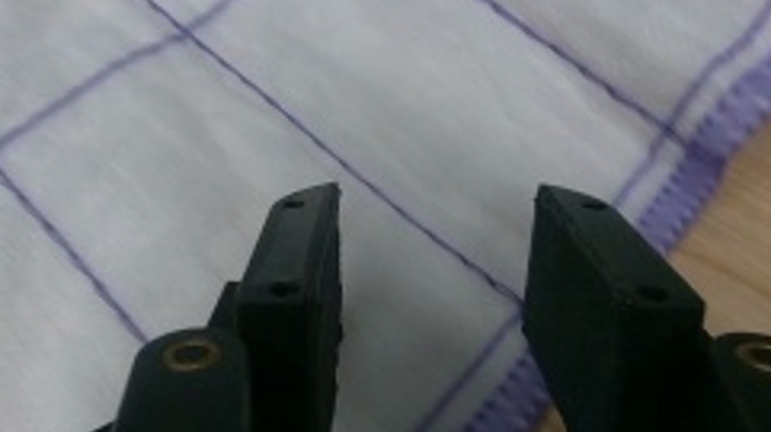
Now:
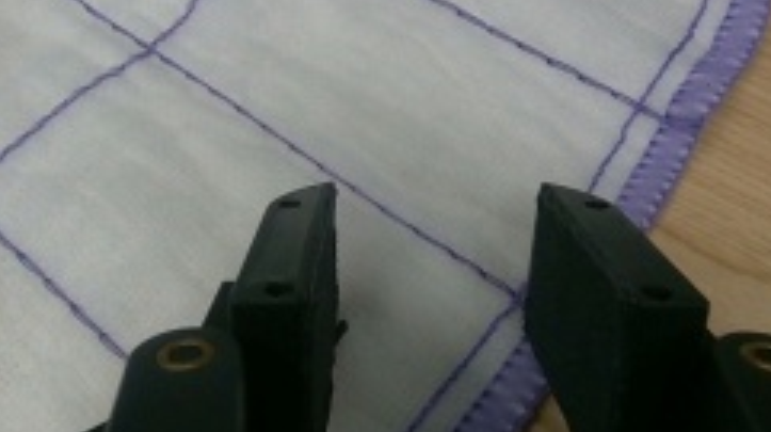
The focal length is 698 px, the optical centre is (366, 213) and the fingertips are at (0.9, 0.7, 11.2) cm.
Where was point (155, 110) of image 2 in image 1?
[187, 93]
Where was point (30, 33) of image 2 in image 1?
out of view
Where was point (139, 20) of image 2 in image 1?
[177, 2]
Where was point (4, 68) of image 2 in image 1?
[42, 33]
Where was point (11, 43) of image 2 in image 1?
[49, 7]
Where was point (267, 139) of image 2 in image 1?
[294, 132]
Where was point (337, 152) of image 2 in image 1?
[361, 150]
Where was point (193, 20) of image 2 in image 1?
[230, 7]
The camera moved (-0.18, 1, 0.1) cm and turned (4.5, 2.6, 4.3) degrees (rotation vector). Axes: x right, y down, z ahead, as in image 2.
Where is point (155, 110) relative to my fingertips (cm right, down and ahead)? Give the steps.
Match in image 1: (187, 93)
Lens distortion: small
With the camera's turn undone = (187, 93) rotated by (-4.5, -2.6, -4.3) degrees = (148, 163)
Parallax in y = 163 − 110 = 53 px
Pixels from centre = 163 − 213 = -50 px
Depth = (focal length × move down − pixels from centre × move ahead) ÷ parallax = (698 × 1 − (-50) × 0.1) ÷ 53 = (698 − (-5)) ÷ 53 = 703 ÷ 53 = 13.3 cm
Right of the camera = (x − centre x) × depth ÷ focal length = (155 − 366) × 13.3 ÷ 698 = -4.0 cm
Down from the camera = (y − centre y) × depth ÷ focal length = (110 − 213) × 13.3 ÷ 698 = -2.0 cm
Offset = (right, down, depth) − fingertips = (-4.0, -2.0, 13.3) − (0.9, 0.7, 11.2) = (-4.9, -2.7, 2.1) cm
If I closed now, would that point be between the fingertips? no
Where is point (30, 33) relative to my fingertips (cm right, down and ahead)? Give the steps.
Match in image 1: out of view, so can't triangulate
Estimated depth ≈ 14.6 cm
Right of the camera = (x − centre x) × depth ÷ focal length = (30 − 366) × 14.6 ÷ 698 = -7.0 cm
Down from the camera = (y − centre y) × depth ÷ focal length = (33 − 213) × 14.6 ÷ 698 = -3.8 cm
Offset = (right, down, depth) − fingertips = (-7.0, -3.8, 14.6) − (0.9, 0.7, 11.2) = (-7.9, -4.5, 3.4) cm
If I closed now, would that point be between the fingertips? no
